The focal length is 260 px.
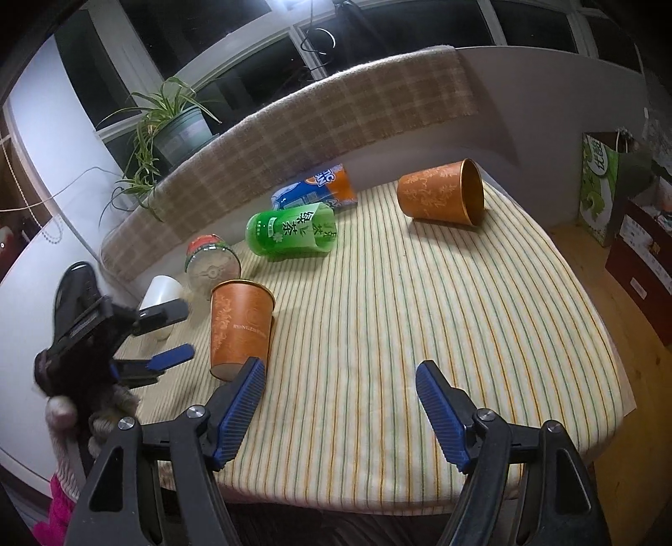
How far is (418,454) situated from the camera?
140 millimetres

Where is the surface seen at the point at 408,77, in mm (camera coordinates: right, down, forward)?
(109, -329, 285)

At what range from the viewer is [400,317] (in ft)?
0.724

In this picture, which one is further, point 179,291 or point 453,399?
point 179,291

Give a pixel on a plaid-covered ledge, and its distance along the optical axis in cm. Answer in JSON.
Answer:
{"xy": [294, 139], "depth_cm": 36.6}

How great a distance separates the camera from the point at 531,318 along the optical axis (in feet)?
0.530

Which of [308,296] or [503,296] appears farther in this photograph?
[308,296]

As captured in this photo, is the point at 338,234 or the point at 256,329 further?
the point at 338,234

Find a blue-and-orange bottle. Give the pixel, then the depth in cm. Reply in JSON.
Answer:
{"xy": [319, 189], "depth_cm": 35.8}

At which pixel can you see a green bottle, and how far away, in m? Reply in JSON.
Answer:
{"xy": [292, 230], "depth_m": 0.312}

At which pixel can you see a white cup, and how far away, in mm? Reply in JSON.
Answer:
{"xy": [161, 294], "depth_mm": 378}

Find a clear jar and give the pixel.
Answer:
[211,260]

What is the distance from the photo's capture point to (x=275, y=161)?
1.284ft

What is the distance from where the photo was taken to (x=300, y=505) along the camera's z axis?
5.79 inches

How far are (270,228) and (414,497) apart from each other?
32.8 cm

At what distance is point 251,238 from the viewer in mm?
342

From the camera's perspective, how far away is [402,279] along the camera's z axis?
0.249 meters

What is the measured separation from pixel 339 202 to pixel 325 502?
36.4cm

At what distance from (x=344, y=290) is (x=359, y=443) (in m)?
0.157

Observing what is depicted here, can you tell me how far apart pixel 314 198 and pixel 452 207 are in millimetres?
207

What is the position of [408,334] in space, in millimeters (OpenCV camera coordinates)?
(58, 36, 206)

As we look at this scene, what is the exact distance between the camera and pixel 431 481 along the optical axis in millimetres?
123
